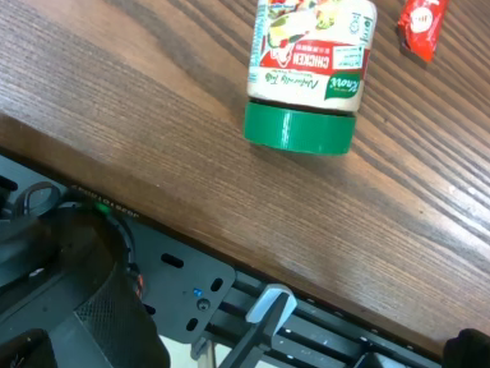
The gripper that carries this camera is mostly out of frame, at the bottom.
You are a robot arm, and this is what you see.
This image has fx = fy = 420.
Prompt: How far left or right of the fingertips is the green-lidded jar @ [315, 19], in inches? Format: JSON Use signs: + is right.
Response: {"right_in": 1.2}

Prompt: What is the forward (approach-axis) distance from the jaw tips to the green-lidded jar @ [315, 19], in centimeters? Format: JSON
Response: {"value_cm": 15.6}

